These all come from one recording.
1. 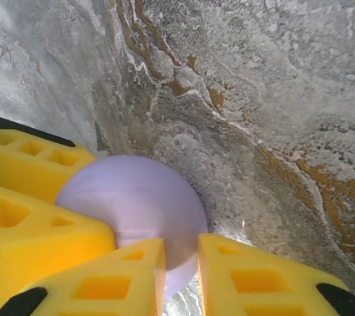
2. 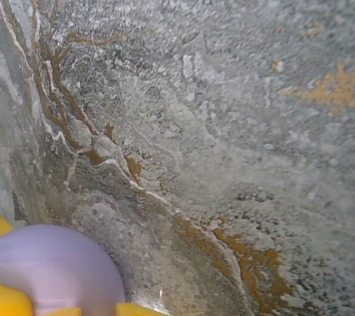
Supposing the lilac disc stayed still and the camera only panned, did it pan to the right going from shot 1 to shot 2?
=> Yes.
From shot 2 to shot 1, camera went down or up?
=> Down.
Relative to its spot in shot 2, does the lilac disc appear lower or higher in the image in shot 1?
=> Higher.
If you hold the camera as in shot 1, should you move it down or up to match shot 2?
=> Up.
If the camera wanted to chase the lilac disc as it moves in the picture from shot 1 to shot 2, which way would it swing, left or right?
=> Left.
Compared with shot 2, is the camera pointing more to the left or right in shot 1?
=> Left.
